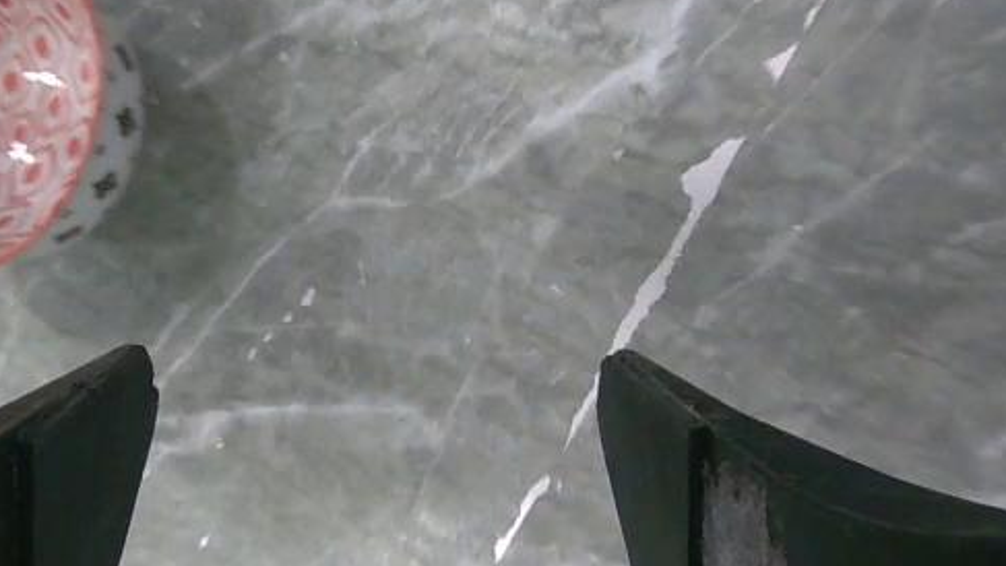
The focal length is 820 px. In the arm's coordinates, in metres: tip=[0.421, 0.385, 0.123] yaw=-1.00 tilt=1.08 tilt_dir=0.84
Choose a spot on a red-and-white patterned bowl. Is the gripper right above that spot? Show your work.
Red-and-white patterned bowl: at (7, 98)
Spot straight below the gripper: (551, 365)
Error right in the image ≈ -0.218 m
Error up in the image ≈ 0.109 m
Image right, in the arm's axes = (cos(yaw), sin(yaw)) = (cos(-1.00), sin(-1.00)) = (0.540, -0.841)
Image up, in the arm's axes = (-sin(yaw), cos(yaw)) = (0.841, 0.540)
Move = error right × image right + error up × image up = -0.218 × (0.540, -0.841) + 0.109 × (0.841, 0.540) = (-0.026, 0.242) m
Goal = tip + move = (0.421, 0.385) + (-0.026, 0.242) = (0.395, 0.627) m
Length of the move = √((-0.026)² + 0.242²) = 0.243 m
Lined up (within 0.02 m)? 0.243 ≥ 0.02, so no
